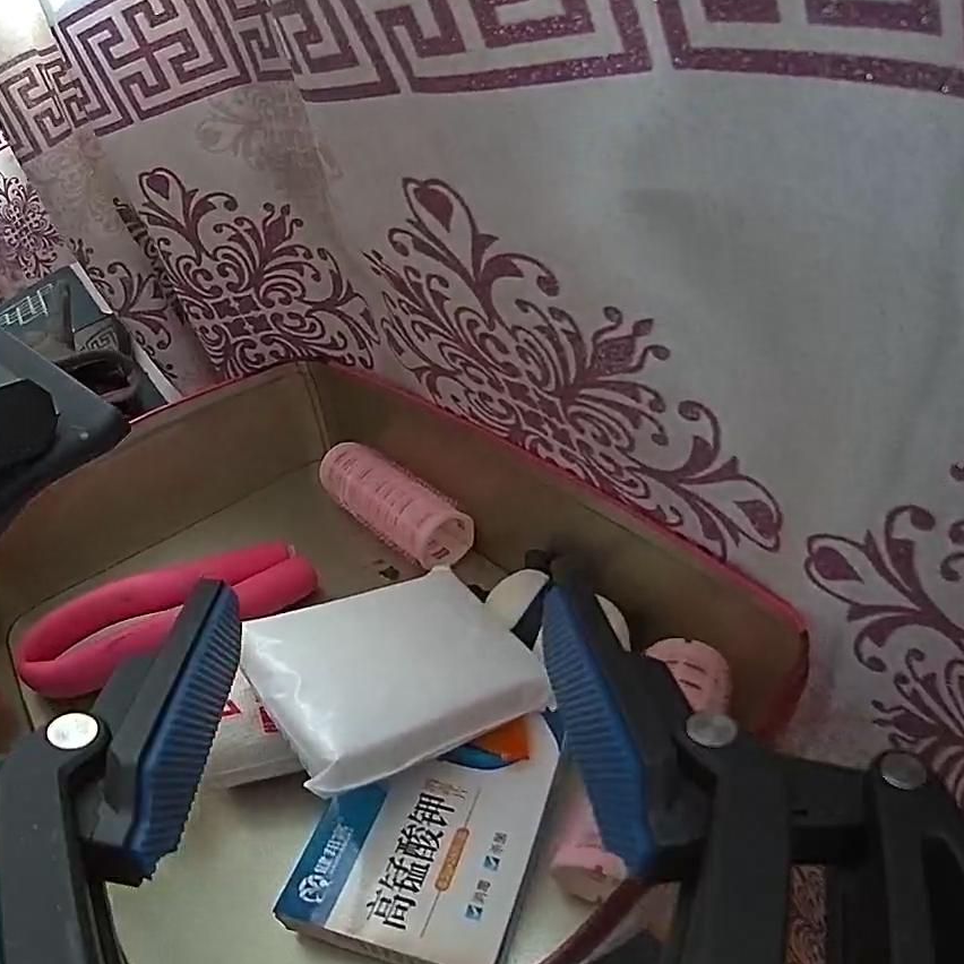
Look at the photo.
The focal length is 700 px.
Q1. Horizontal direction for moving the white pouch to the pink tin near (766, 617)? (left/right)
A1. right

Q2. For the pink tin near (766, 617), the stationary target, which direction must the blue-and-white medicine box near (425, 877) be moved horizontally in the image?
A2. right

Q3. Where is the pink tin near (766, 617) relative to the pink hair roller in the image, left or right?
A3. right

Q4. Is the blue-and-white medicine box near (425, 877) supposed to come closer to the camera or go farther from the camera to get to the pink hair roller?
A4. farther

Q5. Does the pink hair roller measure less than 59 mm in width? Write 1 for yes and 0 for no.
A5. 1

